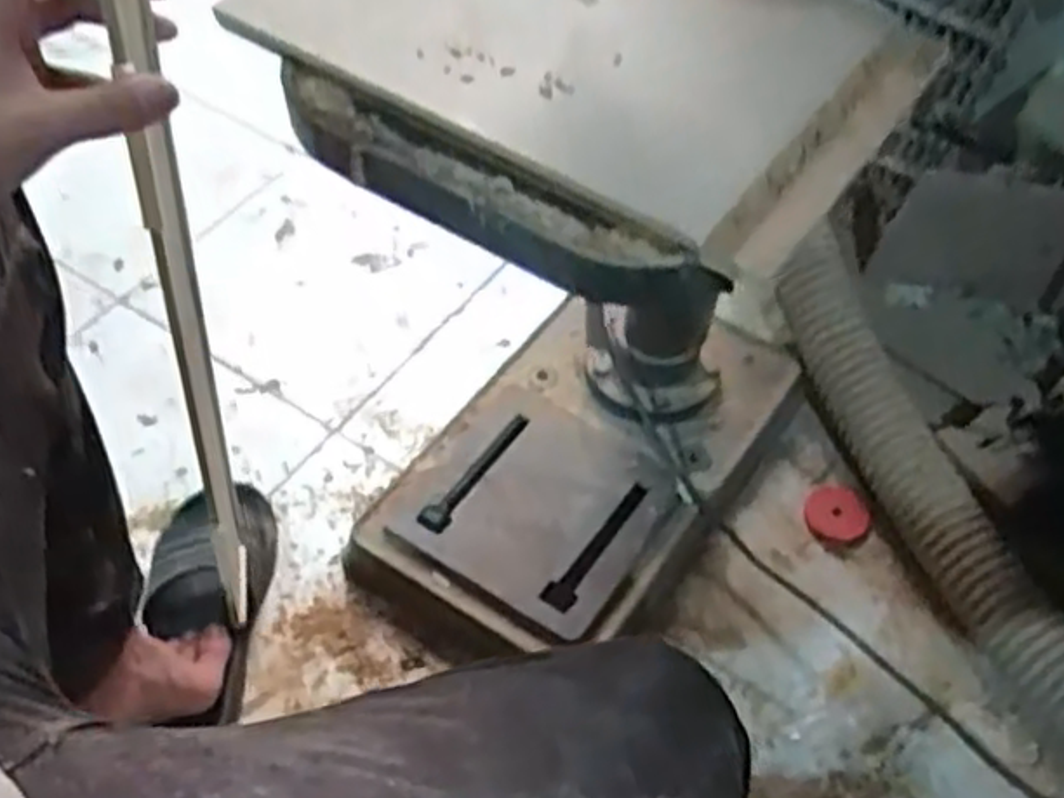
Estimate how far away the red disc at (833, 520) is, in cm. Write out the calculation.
Endpoints: (802, 516), (871, 516)
Physical size ≈ 6.5 cm
Size in the image = 871 − 802 = 69 px
Focal length ≈ 1050 px
Depth = focal length × physical size / size in the image = 1050 × 6.5 / 69 = 98.9 cm
